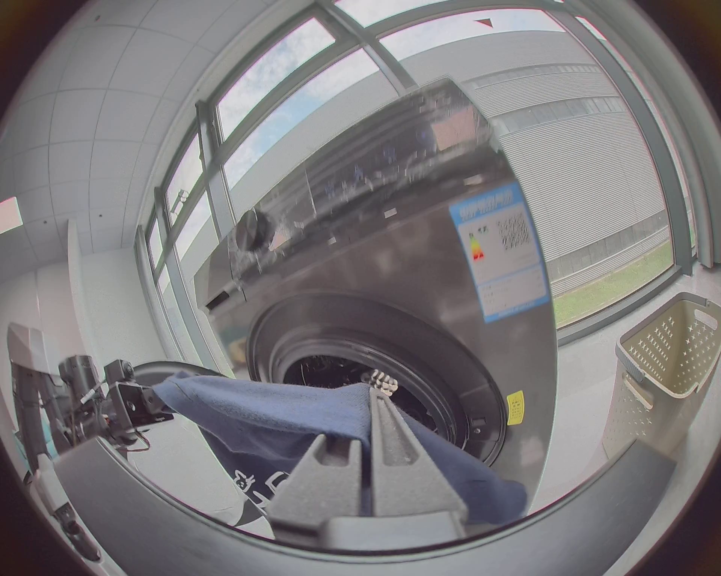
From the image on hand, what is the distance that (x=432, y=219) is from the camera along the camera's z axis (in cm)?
16.1

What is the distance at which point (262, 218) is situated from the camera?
23.1 cm

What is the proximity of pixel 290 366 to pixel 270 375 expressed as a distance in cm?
8.1

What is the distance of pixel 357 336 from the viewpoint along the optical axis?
9.15 inches

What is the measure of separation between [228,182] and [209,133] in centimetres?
60.6

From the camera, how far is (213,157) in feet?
3.964

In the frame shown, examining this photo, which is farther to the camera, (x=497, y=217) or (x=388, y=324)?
(x=388, y=324)

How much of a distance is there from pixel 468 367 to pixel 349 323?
0.468 feet

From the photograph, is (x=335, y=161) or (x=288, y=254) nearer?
(x=335, y=161)

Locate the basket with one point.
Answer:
[661,374]

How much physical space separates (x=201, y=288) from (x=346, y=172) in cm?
40.0

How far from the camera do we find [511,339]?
0.156 metres

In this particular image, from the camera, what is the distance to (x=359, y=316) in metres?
0.222

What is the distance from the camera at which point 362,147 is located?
0.167 metres

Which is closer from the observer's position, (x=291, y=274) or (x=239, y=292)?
(x=291, y=274)

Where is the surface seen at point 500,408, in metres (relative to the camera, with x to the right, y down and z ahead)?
(0.160, 0.140, 0.174)

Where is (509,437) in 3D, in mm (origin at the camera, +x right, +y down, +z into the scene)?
(189, 192, 173)

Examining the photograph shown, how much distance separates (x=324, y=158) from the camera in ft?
0.619
